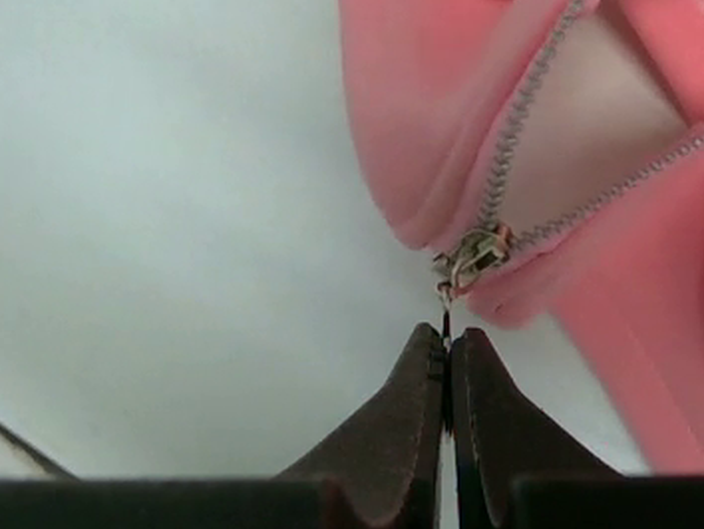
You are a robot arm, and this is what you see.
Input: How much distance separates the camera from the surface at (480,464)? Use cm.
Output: 8.3 centimetres.
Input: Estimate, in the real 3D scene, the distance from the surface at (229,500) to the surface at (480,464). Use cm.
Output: 5.2 centimetres.
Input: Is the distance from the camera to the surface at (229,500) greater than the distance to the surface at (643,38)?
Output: No.
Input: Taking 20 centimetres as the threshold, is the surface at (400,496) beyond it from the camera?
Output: No.
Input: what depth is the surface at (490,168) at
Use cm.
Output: 19.1 centimetres.
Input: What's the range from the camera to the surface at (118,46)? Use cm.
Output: 24.5 centimetres.
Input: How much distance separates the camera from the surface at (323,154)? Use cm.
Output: 22.4 centimetres.
